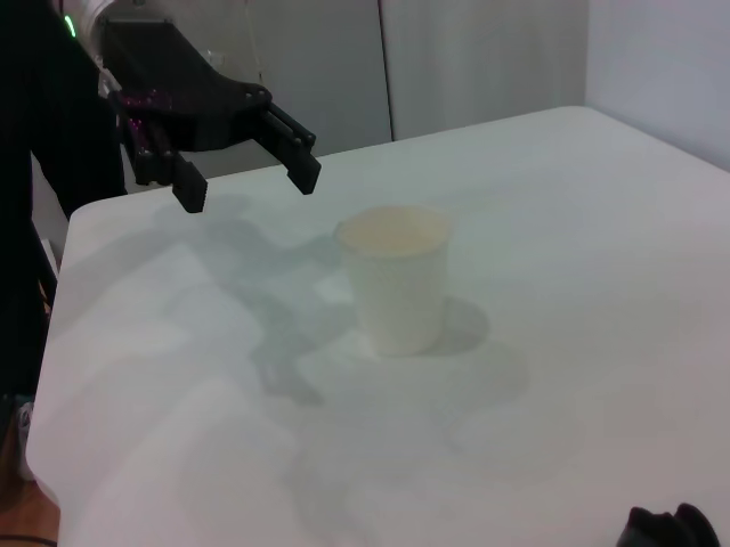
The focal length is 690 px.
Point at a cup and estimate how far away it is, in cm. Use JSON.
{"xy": [394, 279], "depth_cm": 41.2}
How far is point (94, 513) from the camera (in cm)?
35.9
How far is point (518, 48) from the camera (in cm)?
136.3
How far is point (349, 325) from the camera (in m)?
0.486
